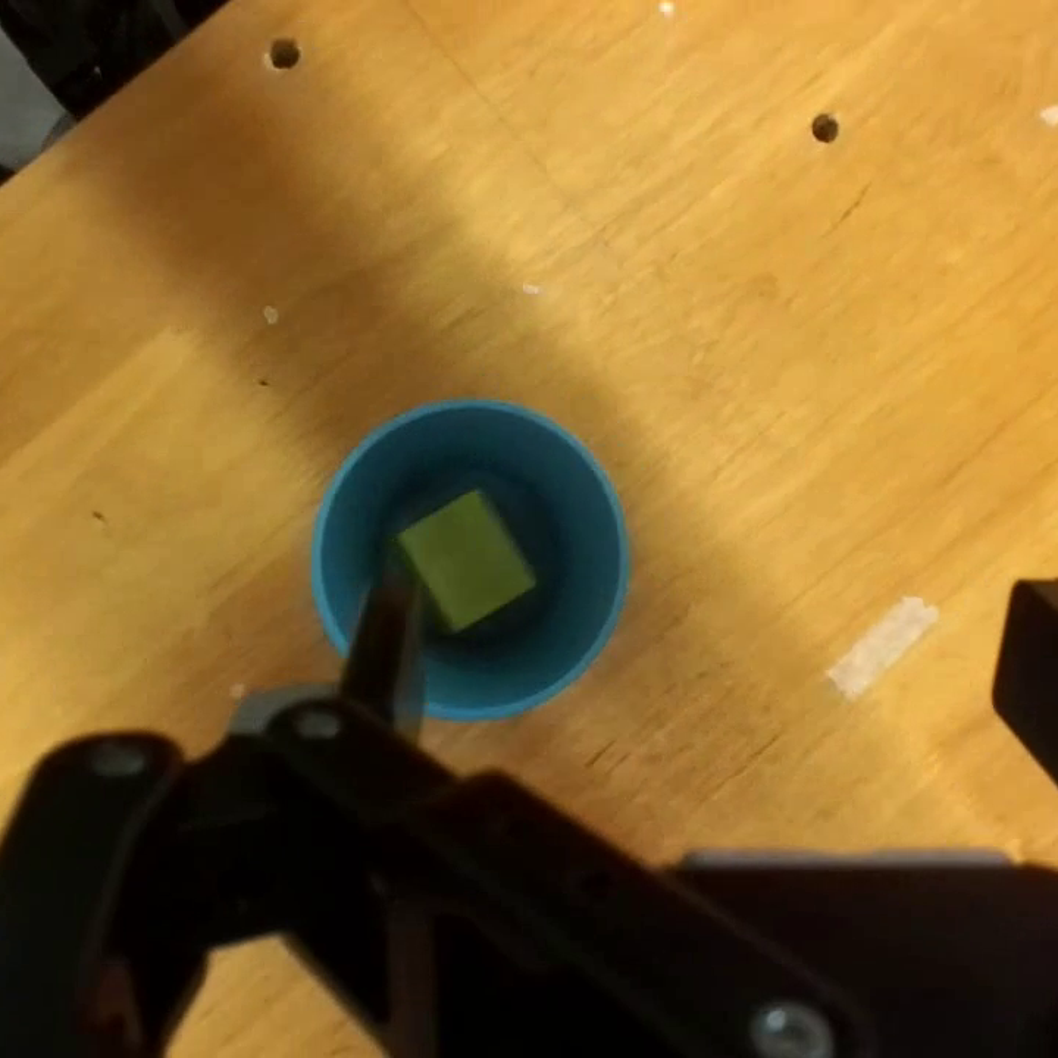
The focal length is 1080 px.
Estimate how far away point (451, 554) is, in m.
0.28
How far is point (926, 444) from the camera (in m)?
0.35
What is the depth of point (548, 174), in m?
0.34
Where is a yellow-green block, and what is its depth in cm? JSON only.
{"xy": [460, 548], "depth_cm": 28.4}
